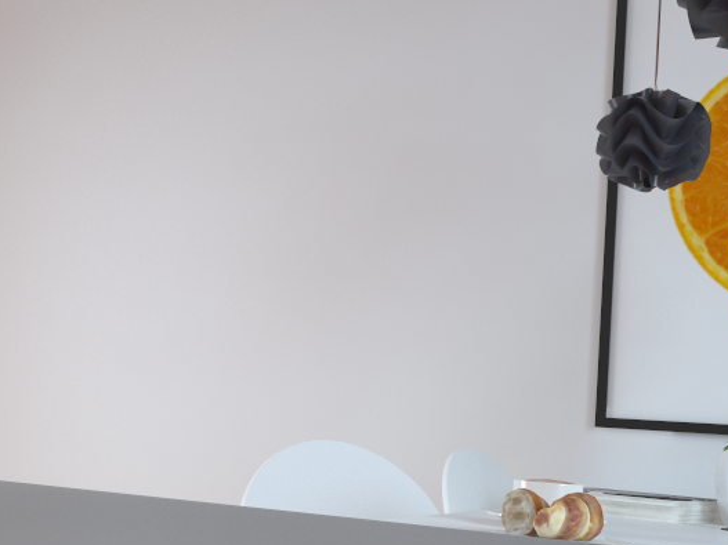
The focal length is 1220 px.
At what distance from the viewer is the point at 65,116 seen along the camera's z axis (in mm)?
3322

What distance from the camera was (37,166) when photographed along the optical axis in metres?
3.34

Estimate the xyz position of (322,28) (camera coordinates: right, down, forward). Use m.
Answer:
(-0.10, -0.60, 3.04)

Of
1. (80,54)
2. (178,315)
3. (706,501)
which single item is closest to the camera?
(706,501)

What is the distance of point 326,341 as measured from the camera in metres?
2.92

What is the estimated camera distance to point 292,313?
9.72 feet

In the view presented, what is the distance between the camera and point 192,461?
3012 mm

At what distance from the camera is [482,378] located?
275 cm

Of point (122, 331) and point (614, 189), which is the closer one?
point (614, 189)

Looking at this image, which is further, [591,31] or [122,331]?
[122,331]

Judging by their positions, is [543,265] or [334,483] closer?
[334,483]

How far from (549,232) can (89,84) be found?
4.41 ft

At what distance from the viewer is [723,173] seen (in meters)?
2.61

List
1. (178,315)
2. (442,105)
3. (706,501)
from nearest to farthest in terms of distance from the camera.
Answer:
(706,501)
(442,105)
(178,315)

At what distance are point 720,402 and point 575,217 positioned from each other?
499mm

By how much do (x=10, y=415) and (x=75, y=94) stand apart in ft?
2.94

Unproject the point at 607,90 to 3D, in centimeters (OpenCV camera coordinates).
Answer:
(52, -39, 274)

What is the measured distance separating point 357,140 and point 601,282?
0.68 m

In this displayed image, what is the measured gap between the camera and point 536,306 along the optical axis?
273 centimetres

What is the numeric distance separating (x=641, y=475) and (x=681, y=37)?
923 millimetres

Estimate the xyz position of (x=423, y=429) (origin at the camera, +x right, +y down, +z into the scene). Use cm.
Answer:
(13, 36, 279)

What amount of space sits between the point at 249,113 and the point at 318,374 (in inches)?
27.2

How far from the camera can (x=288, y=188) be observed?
9.90 feet
